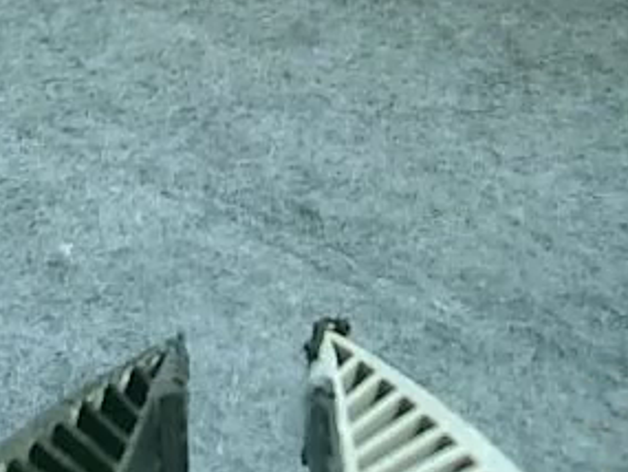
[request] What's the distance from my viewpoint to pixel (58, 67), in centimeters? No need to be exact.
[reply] 28
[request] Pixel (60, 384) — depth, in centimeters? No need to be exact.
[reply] 22
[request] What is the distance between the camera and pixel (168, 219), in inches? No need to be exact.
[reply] 10
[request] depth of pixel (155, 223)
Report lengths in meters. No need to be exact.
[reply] 0.24
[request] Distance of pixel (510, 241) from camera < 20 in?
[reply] Yes.
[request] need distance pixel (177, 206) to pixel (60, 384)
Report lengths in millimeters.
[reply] 55
